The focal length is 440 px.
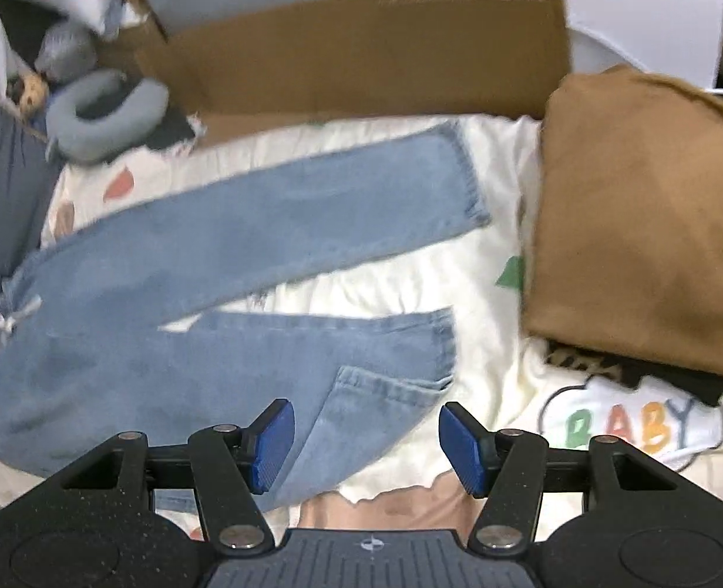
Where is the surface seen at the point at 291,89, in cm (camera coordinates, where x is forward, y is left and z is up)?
(75.9, 13.4, 38.6)

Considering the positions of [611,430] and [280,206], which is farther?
[280,206]

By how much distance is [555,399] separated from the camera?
0.36 metres

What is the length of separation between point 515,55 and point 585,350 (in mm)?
375

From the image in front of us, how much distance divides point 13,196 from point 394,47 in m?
0.82

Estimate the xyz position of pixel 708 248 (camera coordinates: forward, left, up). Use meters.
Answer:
(0.298, -0.307, 0.044)

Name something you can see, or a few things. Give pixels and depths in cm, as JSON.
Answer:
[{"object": "folded brown garment", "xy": [661, 220], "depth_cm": 31.7}]

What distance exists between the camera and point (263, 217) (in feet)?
2.02

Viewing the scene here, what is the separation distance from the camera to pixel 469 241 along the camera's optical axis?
48.9 centimetres

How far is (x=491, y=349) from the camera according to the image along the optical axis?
40.8 cm

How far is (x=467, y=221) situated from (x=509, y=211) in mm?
51

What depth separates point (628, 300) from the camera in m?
0.32

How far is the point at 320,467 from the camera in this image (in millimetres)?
401

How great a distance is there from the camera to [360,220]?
0.56 metres

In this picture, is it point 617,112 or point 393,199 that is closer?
point 617,112

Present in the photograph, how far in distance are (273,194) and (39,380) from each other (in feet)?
1.69

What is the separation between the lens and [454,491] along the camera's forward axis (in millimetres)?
353

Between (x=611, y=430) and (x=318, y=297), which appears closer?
(x=611, y=430)
